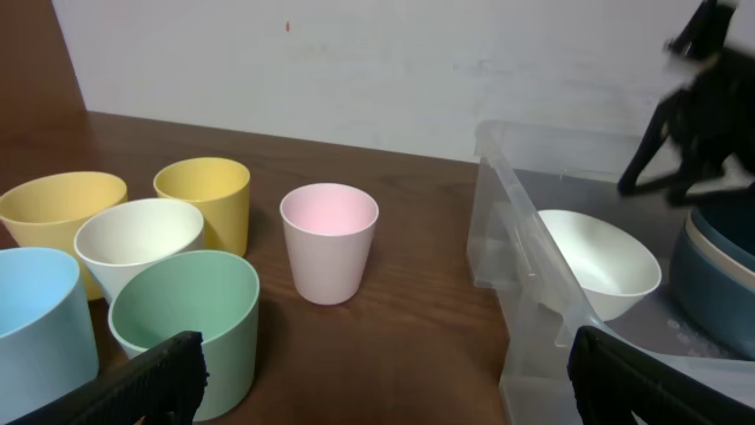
If the green cup at x=192, y=293 were nudged slightly to the right in the image, would the gap between it and the pink cup at x=328, y=211 in the photo shrink?
A: no
B: yes
B
If the image were flipped so that up becomes down, which side of the pink cup at x=328, y=211 would the green cup at x=192, y=293 be on, left or right?
A: right
B: left
B
If the gripper's lateral error is its position minus the white cup at x=148, y=229's, with rightward positive in the camera view, is that error negative or positive?
A: positive
B: negative
A
If the image were rotated by four quarter turns, would the container at x=551, y=169 sit on the left or right?
A: left
B: right
B
